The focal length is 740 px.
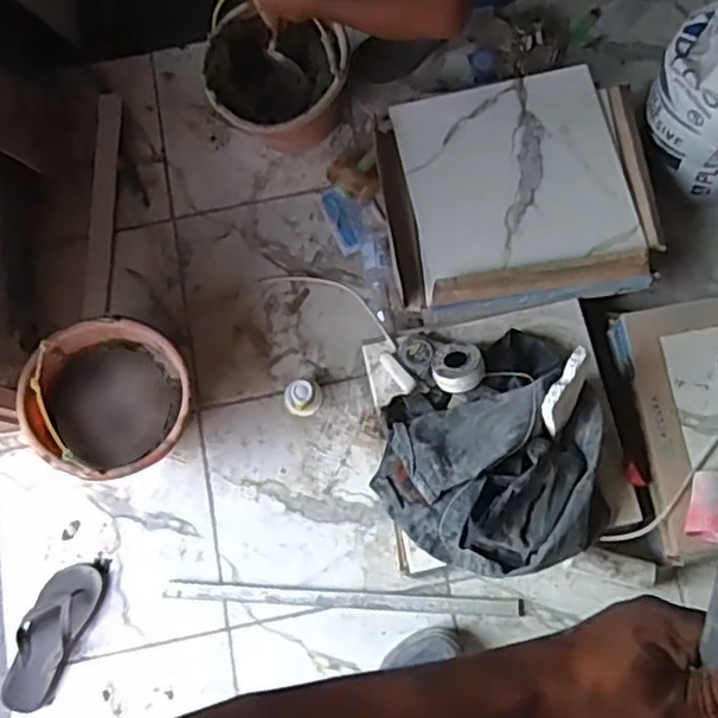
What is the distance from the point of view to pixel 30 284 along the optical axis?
151.6 cm

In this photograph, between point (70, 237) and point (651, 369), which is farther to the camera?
point (70, 237)

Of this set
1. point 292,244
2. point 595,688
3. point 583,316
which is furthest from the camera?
point 292,244

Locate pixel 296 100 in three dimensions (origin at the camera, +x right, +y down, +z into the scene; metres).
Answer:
(-0.120, -0.501, 1.416)

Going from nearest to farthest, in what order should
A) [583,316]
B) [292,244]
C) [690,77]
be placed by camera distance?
[690,77] < [583,316] < [292,244]

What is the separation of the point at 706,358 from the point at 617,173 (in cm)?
38.4

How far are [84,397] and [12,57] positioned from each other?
0.682 metres

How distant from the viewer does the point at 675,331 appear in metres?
1.251

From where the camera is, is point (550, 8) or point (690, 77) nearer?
point (690, 77)

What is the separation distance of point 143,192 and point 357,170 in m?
0.459

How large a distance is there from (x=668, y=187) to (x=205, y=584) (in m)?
1.200

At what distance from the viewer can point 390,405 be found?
1.293 meters

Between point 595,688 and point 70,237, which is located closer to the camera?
point 595,688

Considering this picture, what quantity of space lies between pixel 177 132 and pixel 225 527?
83.0cm

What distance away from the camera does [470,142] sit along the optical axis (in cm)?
139.9

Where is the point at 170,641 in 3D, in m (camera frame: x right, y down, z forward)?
(-0.344, 0.516, 1.403)

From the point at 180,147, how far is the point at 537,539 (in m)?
1.075

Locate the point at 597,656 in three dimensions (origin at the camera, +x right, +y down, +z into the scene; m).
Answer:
(0.124, 0.154, 0.384)

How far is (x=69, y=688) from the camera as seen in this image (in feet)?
4.648

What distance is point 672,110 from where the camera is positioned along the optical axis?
1.233m

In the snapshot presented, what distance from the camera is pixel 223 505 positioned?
56.09 inches

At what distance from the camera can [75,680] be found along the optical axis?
1.417 meters

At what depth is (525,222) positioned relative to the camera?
135.4cm
